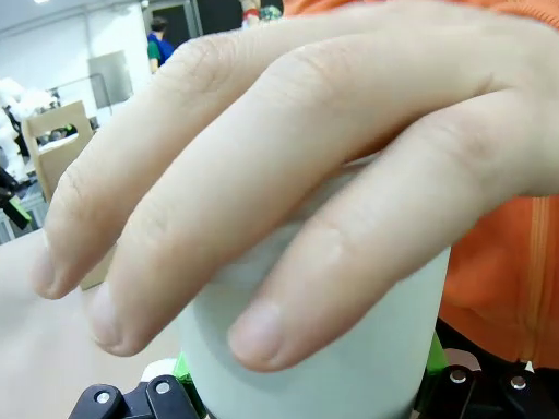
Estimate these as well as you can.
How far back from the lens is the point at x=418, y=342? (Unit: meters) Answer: 0.084
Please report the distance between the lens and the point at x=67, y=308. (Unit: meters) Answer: 0.421
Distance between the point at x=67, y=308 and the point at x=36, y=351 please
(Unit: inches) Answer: 3.3
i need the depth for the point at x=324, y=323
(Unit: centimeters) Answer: 6.1
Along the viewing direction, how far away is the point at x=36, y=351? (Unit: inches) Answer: 13.5
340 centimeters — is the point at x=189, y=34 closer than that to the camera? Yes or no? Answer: no
